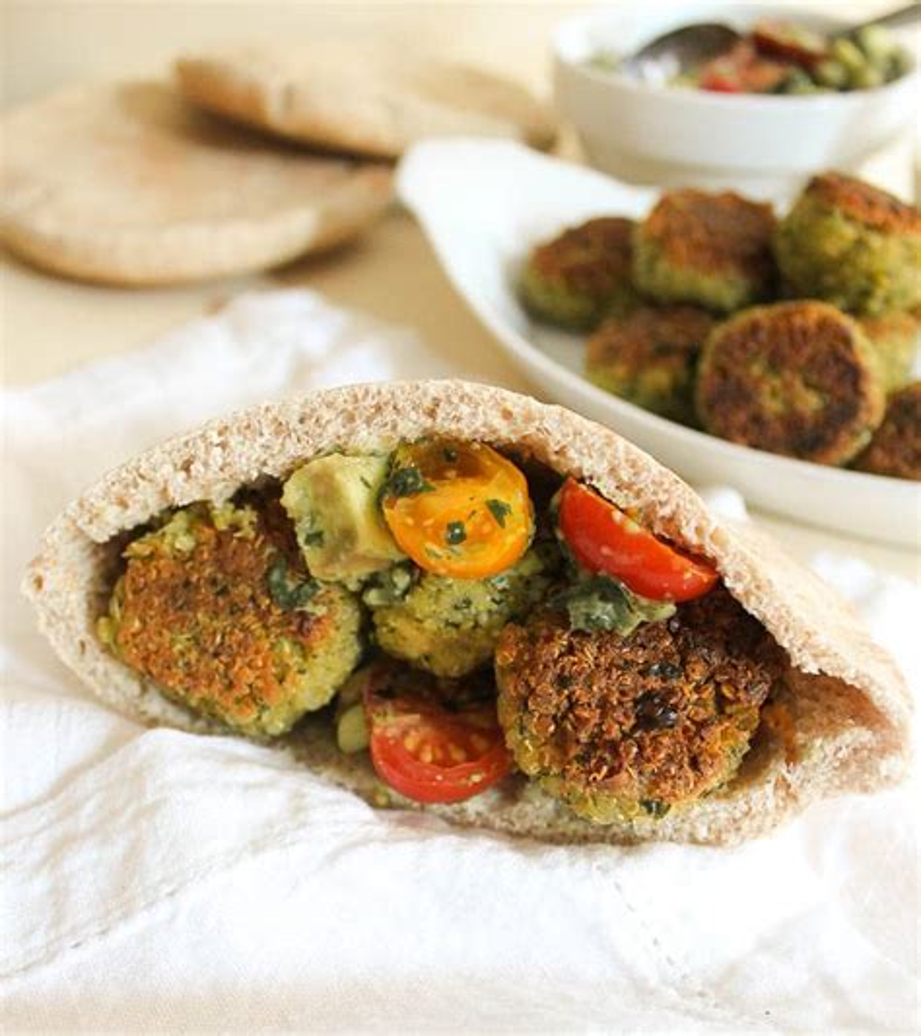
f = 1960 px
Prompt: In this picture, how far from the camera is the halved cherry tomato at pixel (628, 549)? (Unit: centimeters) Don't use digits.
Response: thirty-five centimetres

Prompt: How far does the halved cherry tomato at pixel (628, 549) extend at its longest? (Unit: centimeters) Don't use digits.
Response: three centimetres

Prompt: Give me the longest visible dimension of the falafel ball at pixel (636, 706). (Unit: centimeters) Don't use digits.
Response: five centimetres

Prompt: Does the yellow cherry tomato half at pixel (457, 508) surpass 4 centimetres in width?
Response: no

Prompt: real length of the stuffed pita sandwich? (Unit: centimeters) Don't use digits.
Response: sixteen centimetres

